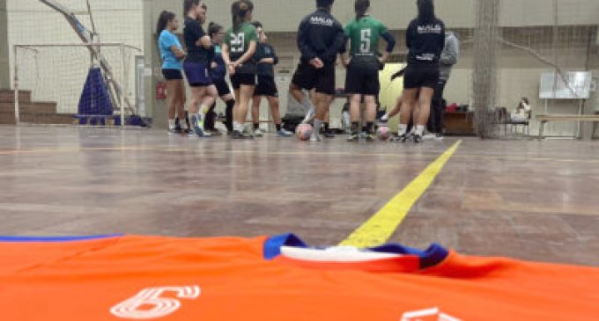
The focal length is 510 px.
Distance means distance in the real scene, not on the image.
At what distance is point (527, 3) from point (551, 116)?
598 cm

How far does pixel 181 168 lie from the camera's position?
3.43m

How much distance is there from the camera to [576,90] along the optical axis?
14.2 meters

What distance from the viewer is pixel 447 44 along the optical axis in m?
8.77

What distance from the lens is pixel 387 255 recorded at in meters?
1.05

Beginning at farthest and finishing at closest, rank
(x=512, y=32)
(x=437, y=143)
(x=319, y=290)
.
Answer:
(x=512, y=32) → (x=437, y=143) → (x=319, y=290)

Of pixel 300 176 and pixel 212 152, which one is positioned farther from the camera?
pixel 212 152

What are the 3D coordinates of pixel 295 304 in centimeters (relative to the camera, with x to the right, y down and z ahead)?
(-1, 24, 82)

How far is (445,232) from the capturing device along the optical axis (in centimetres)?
155

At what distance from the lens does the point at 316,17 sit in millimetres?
6938

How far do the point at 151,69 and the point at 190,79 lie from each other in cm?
790

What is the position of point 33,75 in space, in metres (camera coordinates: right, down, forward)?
(-8.44, -2.71, 16.02)

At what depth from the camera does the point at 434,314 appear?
0.79m

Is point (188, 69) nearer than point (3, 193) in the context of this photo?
No

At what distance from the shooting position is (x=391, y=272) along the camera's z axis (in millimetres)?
1017

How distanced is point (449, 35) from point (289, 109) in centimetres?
568

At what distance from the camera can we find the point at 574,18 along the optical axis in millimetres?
13797

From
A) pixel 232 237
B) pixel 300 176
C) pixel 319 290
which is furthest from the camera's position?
pixel 300 176

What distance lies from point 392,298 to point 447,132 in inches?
518

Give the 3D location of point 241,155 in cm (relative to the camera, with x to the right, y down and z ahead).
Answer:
(-52, -5, 456)

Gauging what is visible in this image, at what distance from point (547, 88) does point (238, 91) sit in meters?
10.6

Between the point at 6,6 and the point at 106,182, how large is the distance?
1785 cm

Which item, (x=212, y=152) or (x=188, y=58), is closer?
(x=212, y=152)
